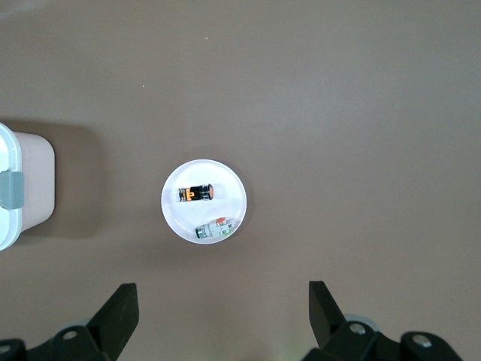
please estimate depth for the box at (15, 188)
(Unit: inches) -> 19.4 inches.
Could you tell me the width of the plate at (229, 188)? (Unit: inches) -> 7.3 inches.
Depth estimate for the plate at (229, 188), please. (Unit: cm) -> 63.3 centimetres.
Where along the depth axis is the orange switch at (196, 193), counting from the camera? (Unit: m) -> 0.603 metres.
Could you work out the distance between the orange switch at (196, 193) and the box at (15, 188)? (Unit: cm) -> 31.4 centimetres.
